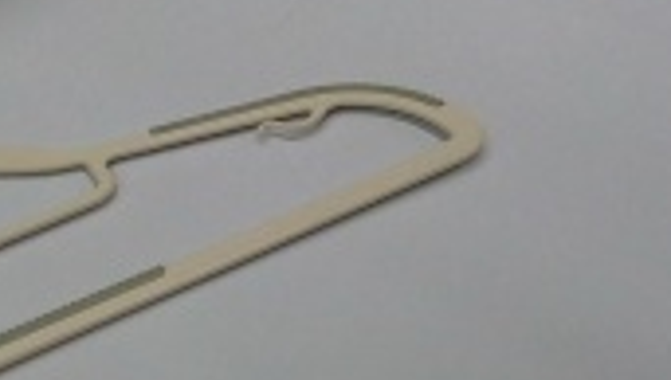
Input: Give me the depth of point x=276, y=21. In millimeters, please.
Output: The depth is 409 millimeters.
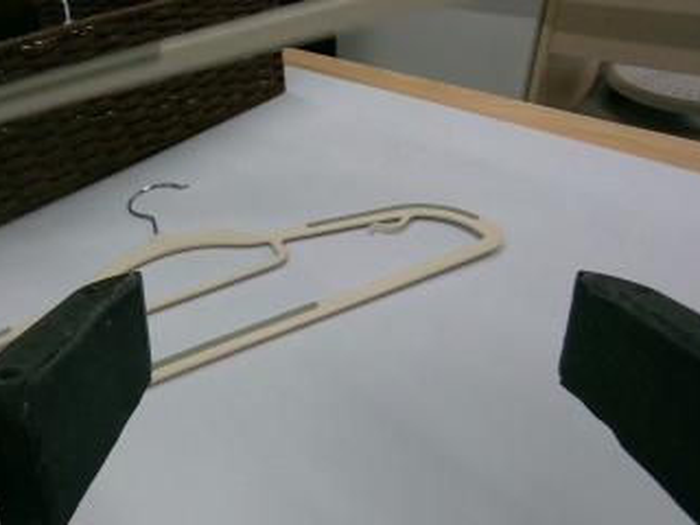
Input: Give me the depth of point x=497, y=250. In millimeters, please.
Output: The depth is 316 millimeters.
